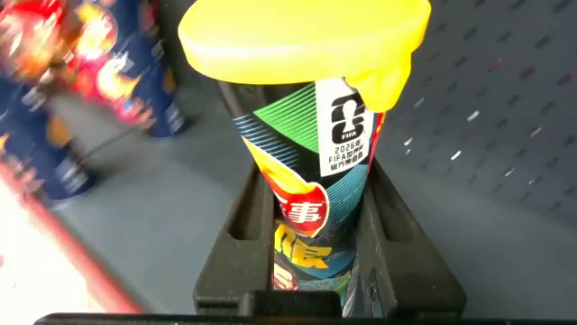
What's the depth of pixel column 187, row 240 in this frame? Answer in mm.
roughly 293 millimetres
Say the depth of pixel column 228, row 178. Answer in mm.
roughly 360 millimetres
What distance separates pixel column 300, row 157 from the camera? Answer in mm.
roughly 72 millimetres
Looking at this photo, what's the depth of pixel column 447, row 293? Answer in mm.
roughly 69 millimetres
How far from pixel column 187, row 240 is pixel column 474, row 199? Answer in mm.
roughly 303 millimetres
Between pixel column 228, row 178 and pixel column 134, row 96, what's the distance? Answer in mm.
roughly 155 millimetres
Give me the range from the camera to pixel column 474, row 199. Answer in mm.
roughly 323 millimetres
